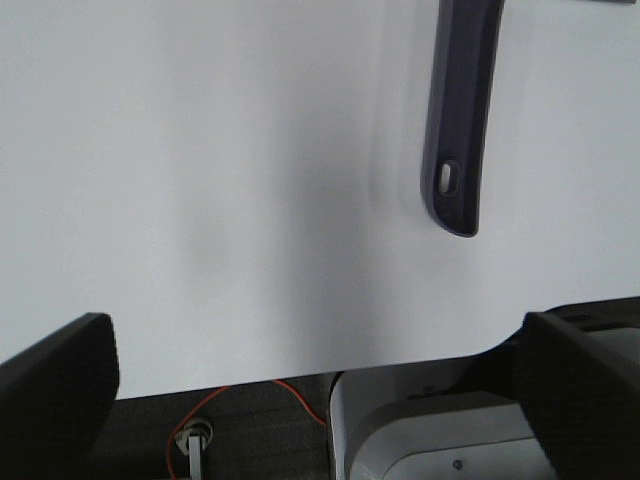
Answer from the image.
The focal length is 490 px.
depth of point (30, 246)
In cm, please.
about 29.1 centimeters
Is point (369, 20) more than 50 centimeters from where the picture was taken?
no
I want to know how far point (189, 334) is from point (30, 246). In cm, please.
about 10.5 centimeters
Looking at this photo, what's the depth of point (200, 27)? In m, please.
about 0.290 meters
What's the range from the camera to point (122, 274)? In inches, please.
about 11.7 inches
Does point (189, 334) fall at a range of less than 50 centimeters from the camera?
yes
